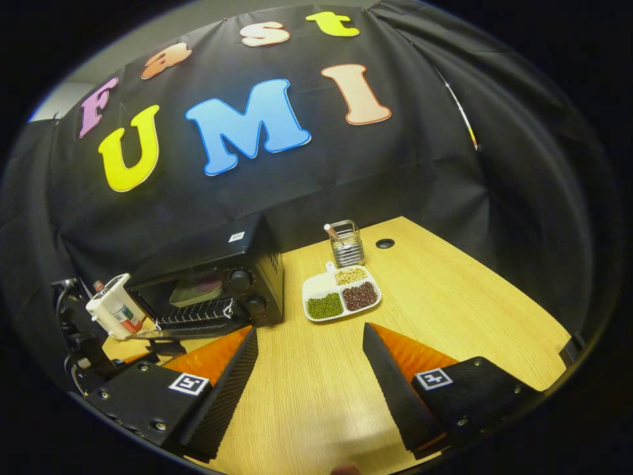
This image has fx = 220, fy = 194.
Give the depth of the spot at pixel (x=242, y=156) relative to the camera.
around 59.0 cm
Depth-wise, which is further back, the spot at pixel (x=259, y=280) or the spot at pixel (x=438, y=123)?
the spot at pixel (x=438, y=123)
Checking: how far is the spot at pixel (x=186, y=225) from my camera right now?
around 64.2 cm
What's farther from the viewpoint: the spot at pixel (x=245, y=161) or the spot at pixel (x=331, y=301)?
the spot at pixel (x=245, y=161)
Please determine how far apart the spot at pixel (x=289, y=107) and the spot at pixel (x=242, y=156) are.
around 23.7 cm
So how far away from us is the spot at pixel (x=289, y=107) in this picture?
around 54.6 cm
